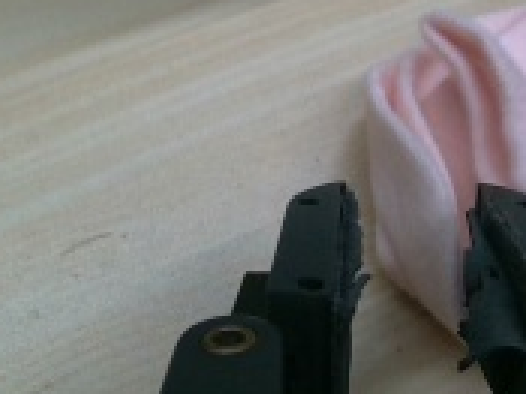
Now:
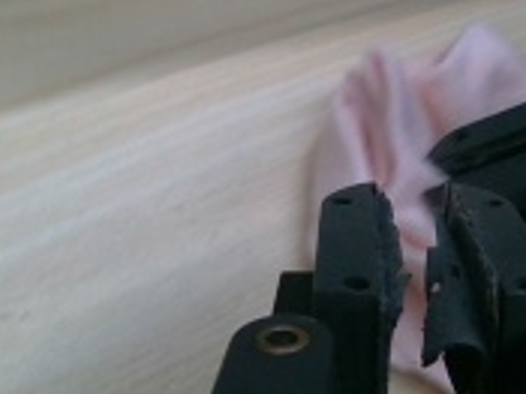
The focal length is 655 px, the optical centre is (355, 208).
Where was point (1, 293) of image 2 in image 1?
[102, 212]
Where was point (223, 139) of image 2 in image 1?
[326, 66]
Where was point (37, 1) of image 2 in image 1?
out of view
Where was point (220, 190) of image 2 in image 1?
[323, 117]
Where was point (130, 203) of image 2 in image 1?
[230, 127]
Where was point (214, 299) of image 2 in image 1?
hidden
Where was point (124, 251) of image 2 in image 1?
[224, 175]
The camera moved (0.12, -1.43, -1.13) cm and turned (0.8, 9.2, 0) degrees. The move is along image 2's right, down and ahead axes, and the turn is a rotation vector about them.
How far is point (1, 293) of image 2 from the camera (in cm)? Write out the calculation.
In image 1: (102, 212)
Lens distortion: small
Corrected for the turn = (102, 212) rotated by (-0.8, -9.2, 0) degrees = (-28, 222)
Disparity in y = 222 - 293 = -71 px
Pixels from centre = 222 - 208 = 14 px
Depth = (focal length * move down - pixels from centre * move ahead) / disparity = (655 * (-1.43) - 14 * (-1.13)) / (-71) = (-936.65 - (-15.82)) / (-71) = -920.83 / (-71) = 13.0 cm
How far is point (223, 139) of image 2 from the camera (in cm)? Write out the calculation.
In image 1: (326, 66)
Lens distortion: small
Corrected for the turn = (326, 66) rotated by (-0.8, -9.2, 0) degrees = (219, 73)
Disparity in y = 73 - 139 = -66 px
Pixels from centre = 73 - 208 = -135 px
Depth = (focal length * move down - pixels from centre * move ahead) / disparity = (655 * (-1.43) - (-135) * (-1.13)) / (-66) = (-936.65 - 152.55) / (-66) = -1089.2 / (-66) = 16.5 cm
